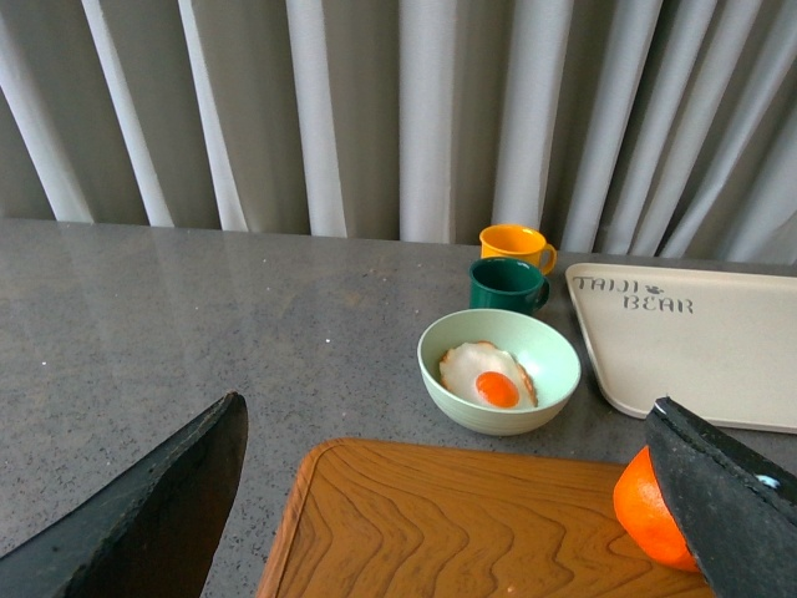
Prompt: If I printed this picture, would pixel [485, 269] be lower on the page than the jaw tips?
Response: No.

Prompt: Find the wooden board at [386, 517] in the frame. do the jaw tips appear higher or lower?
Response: In the frame, the jaw tips appear higher than the wooden board at [386, 517].

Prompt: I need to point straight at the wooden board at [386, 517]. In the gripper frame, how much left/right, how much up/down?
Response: Go 0.6 inches to the left and 8.4 inches down.

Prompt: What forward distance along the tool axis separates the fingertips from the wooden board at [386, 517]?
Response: Still 5.3 inches.

